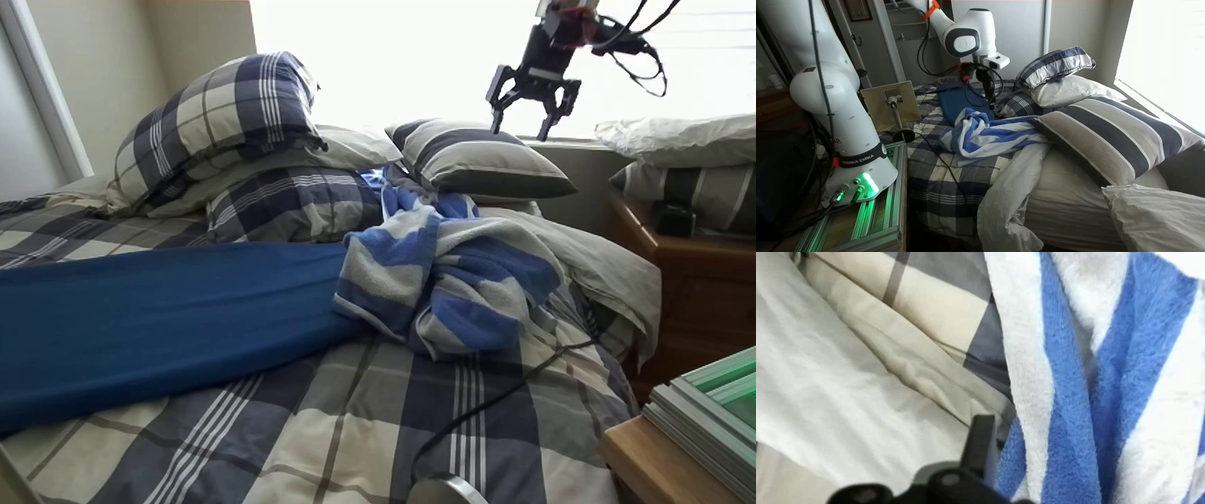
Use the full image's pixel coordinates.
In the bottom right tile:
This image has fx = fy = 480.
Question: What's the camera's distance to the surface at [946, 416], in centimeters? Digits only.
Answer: 42.2

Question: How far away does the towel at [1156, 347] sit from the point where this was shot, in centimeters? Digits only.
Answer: 34.6

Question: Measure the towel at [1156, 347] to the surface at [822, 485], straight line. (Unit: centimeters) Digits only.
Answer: 34.3

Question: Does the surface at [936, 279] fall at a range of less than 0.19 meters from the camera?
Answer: nope

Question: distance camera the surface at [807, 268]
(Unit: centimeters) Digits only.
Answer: 41.0

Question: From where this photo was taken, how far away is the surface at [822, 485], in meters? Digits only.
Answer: 0.490

